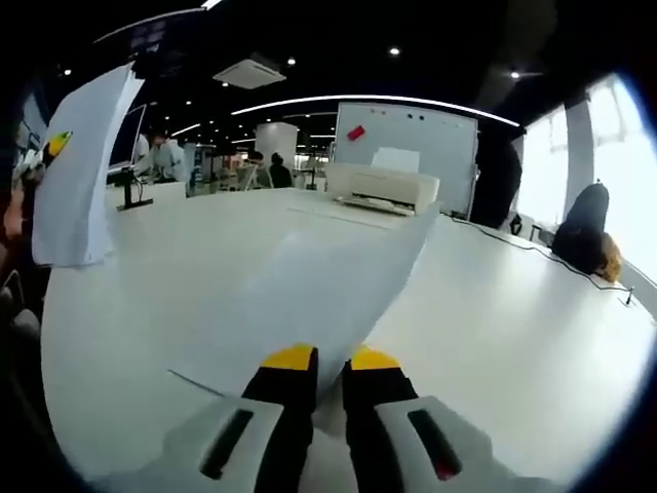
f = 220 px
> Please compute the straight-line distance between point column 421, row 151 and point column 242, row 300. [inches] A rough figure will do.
49in.
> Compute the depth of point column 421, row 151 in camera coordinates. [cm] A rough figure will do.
107cm.
